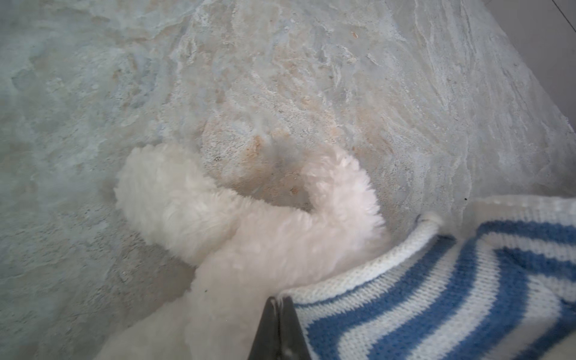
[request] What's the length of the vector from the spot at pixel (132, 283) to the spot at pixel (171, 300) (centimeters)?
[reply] 3.3 centimeters
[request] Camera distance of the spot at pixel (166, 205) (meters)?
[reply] 0.137 meters
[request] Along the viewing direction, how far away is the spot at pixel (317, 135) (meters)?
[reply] 0.237 meters
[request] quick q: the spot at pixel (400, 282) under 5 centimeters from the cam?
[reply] no
